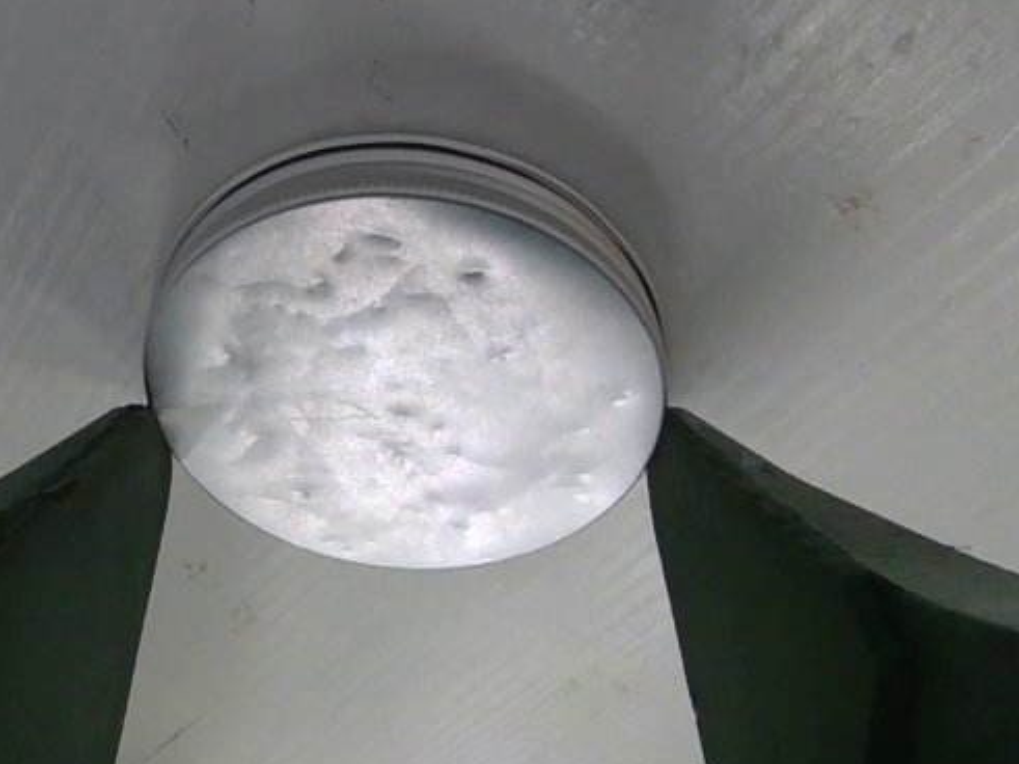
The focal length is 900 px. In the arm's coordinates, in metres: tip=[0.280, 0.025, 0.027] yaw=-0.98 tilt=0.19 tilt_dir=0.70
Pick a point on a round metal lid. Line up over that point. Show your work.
Round metal lid: at (403, 349)
Going straight down, the gripper lands at: (410, 429)
Gap right in the picture ≈ 0.000 m
Gap up in the picture ≈ 0.019 m
Picture right, in the arm's axes = (cos(yaw), sin(yaw)) = (cos(-0.98), sin(-0.98)) = (0.557, -0.830)
Picture up, in the arm's axes = (-sin(yaw), cos(yaw)) = (0.830, 0.557)
Move = gap right × picture right + gap up × picture up = 0.000 × (0.557, -0.830) + 0.019 × (0.830, 0.557) = (0.016, 0.011) m
Goal = tip + move = (0.280, 0.025) + (0.016, 0.011) = (0.296, 0.036) m
Length of the move = √(0.016² + 0.011²) = 0.019 m
Lined up to begin with (within 0.02 m)? 0.019 < 0.02, so yes
